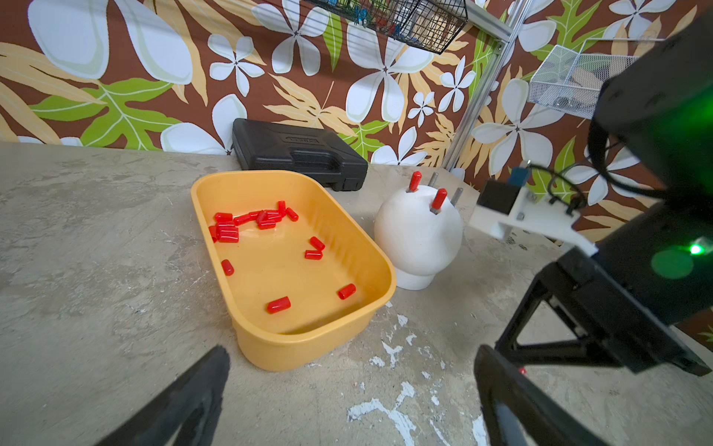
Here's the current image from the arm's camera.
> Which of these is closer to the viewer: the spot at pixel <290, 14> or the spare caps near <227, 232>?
The spare caps near <227, 232>.
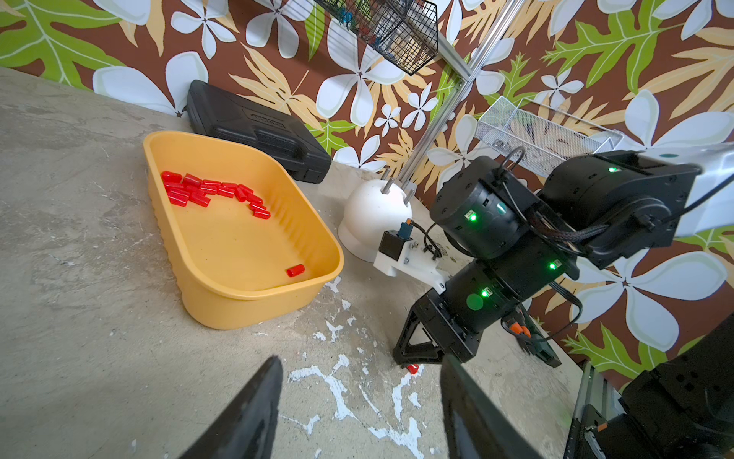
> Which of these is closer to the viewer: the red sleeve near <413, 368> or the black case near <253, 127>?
The red sleeve.
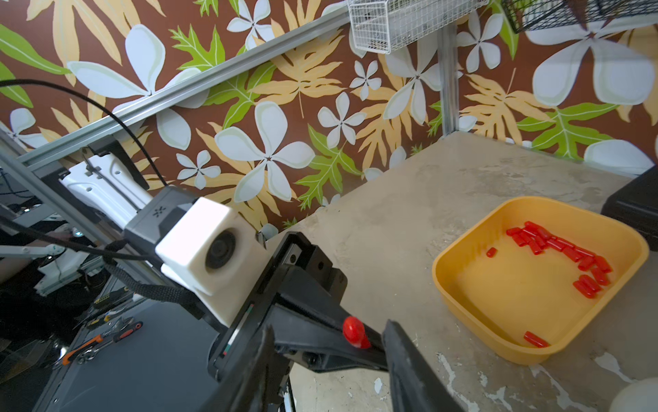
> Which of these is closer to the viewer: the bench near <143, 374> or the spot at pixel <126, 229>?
The spot at pixel <126, 229>.
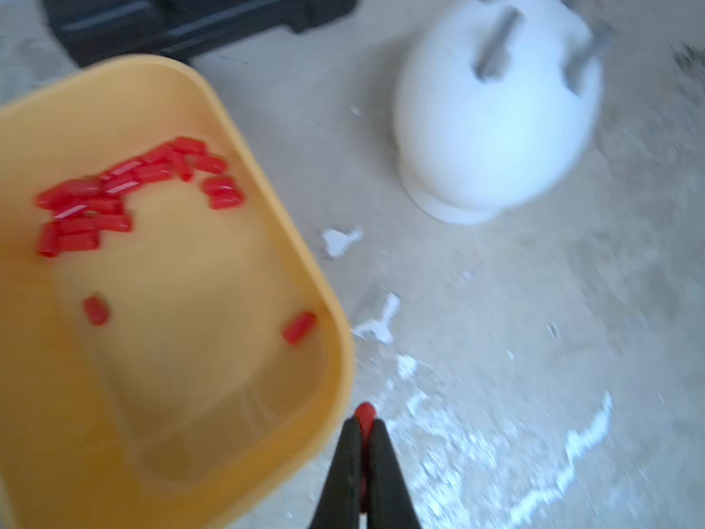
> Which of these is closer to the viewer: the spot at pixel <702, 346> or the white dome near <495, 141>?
The white dome near <495, 141>.
